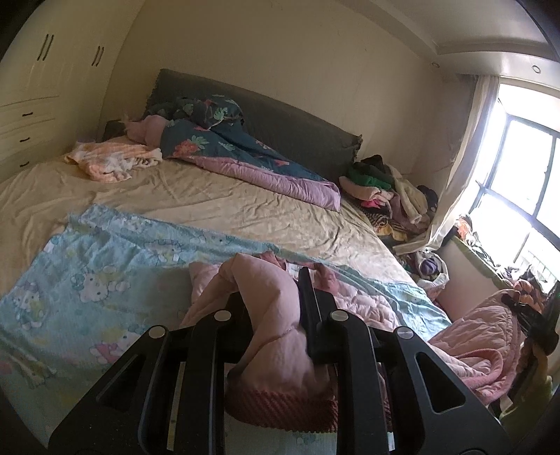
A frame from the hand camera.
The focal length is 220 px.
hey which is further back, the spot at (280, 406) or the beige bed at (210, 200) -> beige bed
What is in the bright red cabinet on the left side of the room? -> The cabinet on the left is cream-coloured, not bright red, and its doors are closed.
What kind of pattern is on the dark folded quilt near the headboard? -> A floral pattern
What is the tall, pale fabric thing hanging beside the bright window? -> It is a curtain.
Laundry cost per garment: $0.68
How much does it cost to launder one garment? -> It costs $0.68 to launder one garment.
